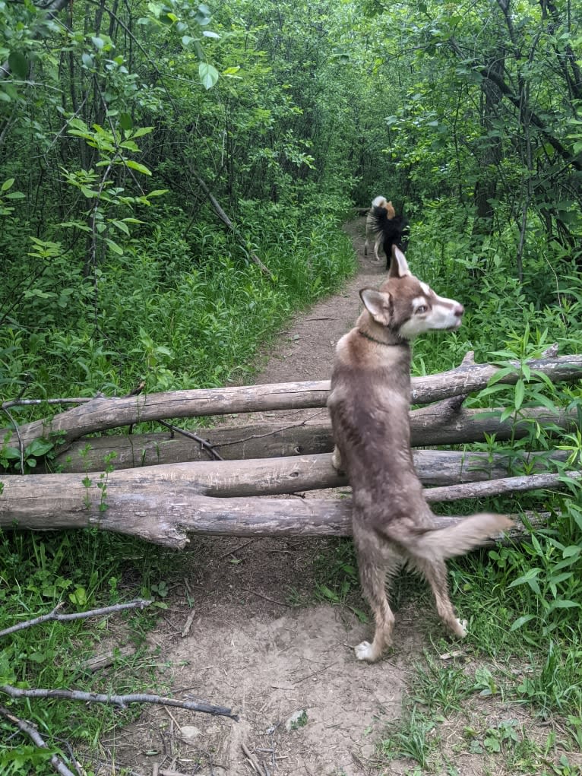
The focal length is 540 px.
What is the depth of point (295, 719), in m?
2.656
